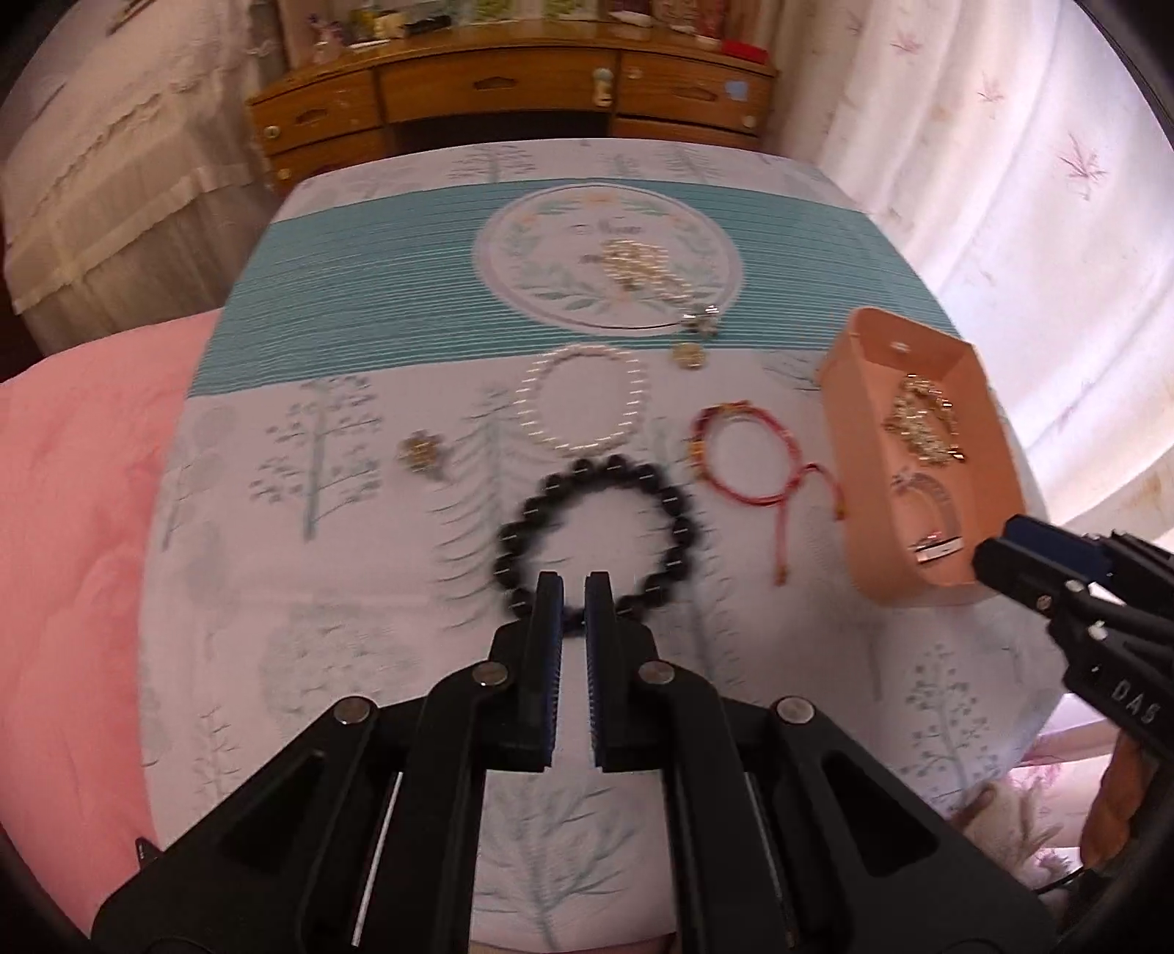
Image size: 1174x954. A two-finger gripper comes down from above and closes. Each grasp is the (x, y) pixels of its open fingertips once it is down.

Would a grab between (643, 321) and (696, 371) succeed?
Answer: No

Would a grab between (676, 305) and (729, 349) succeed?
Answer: Yes

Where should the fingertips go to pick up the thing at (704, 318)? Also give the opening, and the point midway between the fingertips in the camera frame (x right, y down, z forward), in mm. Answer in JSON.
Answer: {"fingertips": [[664, 302], [742, 349]], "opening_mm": 62, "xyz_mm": [84, -90, 279]}

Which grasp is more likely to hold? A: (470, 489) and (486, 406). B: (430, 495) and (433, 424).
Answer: B

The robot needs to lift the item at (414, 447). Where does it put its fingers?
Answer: [[392, 459], [459, 458]]

